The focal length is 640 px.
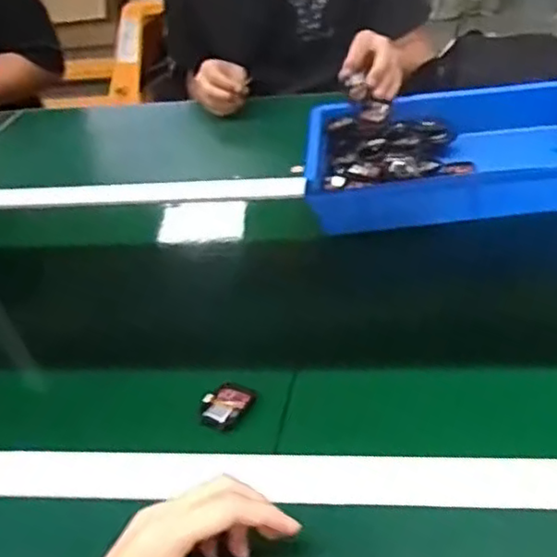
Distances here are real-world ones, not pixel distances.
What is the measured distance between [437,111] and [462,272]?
25.0 cm

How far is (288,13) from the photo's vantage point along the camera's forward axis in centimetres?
119.0

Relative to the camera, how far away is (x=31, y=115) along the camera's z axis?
1390mm

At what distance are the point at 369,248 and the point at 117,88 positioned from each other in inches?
73.14

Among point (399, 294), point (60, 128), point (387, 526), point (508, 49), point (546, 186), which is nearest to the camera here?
point (387, 526)

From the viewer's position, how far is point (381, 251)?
1006 mm

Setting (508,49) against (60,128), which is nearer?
(508,49)

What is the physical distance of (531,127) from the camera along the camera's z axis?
84.1 centimetres

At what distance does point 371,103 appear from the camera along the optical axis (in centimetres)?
83.9

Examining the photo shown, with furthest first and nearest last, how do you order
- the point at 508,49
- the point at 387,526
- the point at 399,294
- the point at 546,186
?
the point at 399,294 > the point at 508,49 > the point at 546,186 > the point at 387,526

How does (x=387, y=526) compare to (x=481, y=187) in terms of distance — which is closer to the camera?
(x=387, y=526)

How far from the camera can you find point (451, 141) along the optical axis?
2.706 ft

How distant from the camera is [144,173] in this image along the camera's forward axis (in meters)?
1.690

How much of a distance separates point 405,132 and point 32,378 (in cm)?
59.9

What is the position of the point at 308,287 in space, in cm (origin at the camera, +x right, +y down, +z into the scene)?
(5.5, 1.5, 105.6)

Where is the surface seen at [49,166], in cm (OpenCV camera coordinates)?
(-46.8, -23.3, 145.6)

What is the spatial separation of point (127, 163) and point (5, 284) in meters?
0.580

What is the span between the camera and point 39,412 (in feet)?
3.062

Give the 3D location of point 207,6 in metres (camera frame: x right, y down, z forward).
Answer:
(-0.111, -0.454, 1.126)

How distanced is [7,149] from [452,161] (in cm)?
82.8

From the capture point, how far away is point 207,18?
3.739 ft

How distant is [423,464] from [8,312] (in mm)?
896
